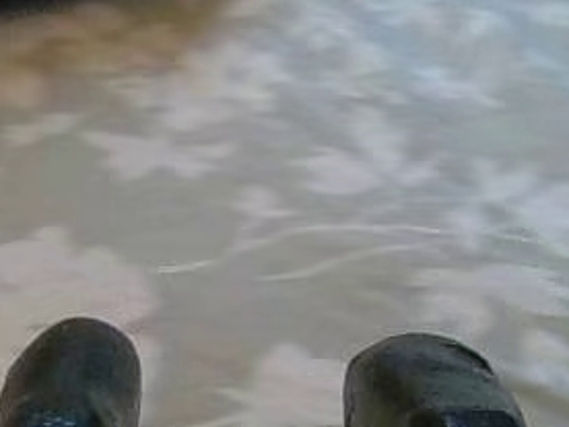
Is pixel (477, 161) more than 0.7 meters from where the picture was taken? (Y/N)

N

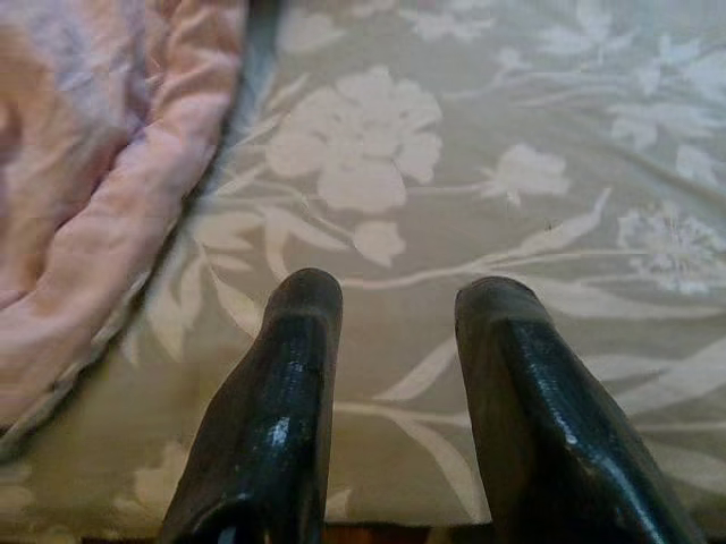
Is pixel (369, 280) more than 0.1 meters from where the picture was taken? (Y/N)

Y

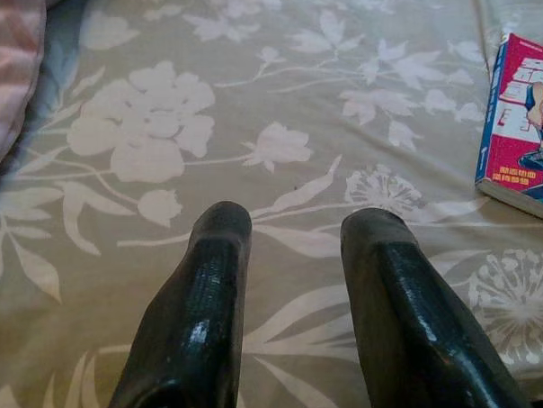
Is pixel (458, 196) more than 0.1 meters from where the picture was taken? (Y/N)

Y

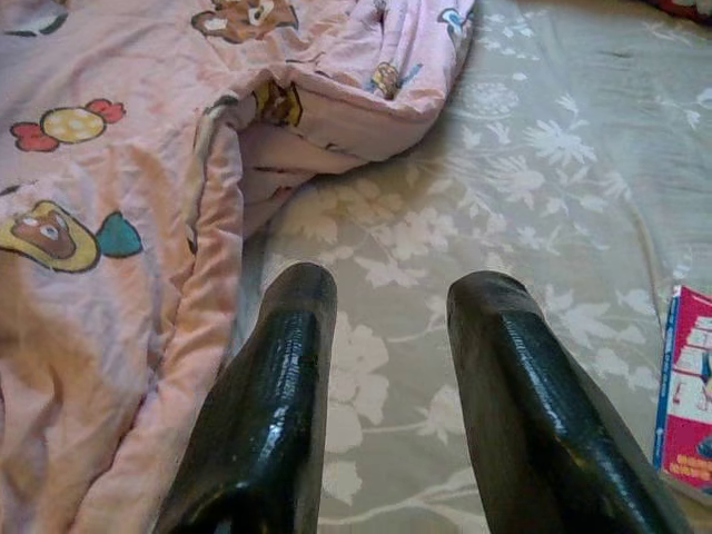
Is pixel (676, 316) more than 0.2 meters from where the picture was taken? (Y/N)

Y

